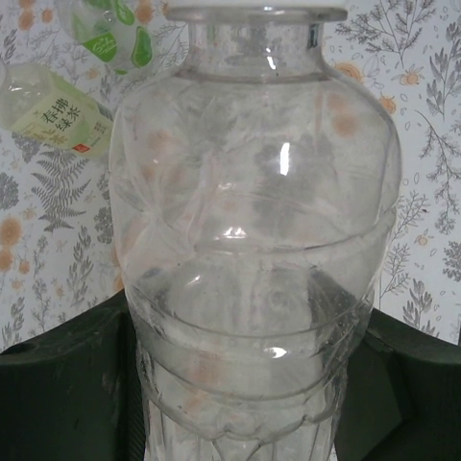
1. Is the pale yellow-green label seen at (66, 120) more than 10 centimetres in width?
no
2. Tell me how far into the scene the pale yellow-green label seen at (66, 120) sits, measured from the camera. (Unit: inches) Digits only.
13.6
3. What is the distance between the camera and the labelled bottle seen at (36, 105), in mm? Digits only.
317
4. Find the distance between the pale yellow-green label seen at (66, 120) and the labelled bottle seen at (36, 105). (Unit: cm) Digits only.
3.2
